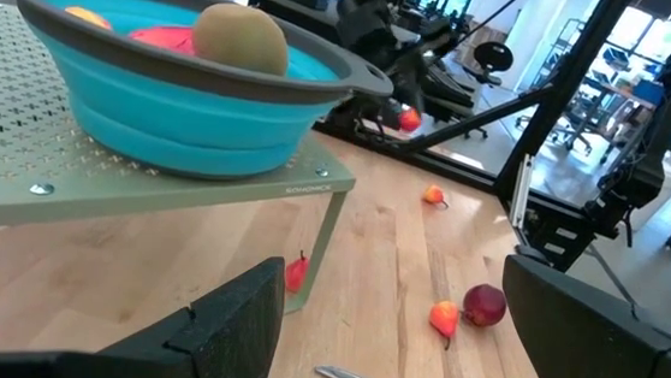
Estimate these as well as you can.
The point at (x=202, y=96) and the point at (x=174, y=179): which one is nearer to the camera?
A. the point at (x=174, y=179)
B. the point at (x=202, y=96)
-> B
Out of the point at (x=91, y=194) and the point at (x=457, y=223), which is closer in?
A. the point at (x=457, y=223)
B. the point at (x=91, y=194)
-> B
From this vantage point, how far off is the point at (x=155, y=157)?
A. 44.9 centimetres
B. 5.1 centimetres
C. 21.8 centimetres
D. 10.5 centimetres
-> C
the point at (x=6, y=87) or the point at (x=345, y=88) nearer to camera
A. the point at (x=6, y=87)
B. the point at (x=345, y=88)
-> B
